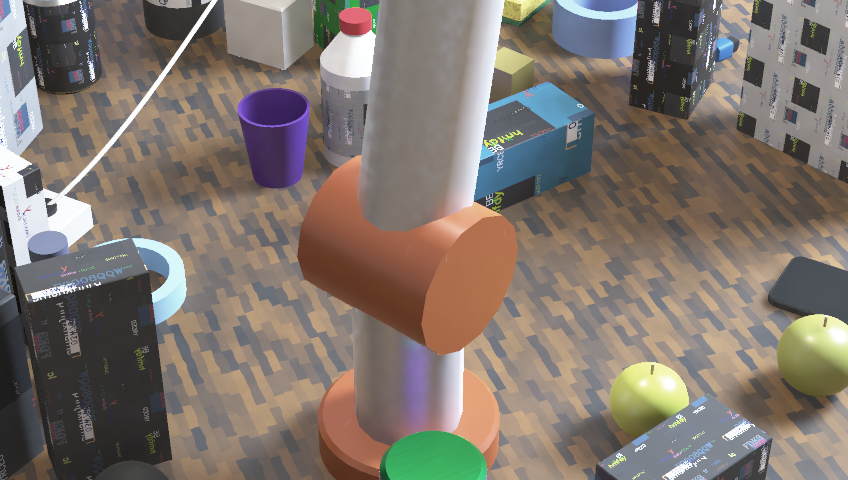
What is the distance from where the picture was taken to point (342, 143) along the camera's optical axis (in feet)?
5.26

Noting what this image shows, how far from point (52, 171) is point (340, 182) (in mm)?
526

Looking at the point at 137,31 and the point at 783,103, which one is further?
the point at 137,31

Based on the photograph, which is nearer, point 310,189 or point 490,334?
point 490,334

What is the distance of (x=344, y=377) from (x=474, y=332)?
0.538 feet

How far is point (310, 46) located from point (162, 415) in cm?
63.2

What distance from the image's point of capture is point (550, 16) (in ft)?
6.10

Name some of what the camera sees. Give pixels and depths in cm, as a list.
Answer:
- bottle (346,86): 156.2 cm

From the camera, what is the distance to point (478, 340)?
1.42 m

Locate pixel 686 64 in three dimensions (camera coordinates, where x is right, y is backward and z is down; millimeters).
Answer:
(260, -1654, -174)

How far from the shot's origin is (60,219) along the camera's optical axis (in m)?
1.51

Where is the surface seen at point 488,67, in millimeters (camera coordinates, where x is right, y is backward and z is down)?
(43, -1111, -115)

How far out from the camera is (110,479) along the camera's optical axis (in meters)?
1.20

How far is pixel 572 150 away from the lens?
5.195 feet

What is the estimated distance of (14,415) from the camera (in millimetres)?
1264

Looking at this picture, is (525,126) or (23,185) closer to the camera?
(23,185)

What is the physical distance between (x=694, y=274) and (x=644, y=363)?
0.657 feet

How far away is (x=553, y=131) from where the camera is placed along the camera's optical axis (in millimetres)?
1553
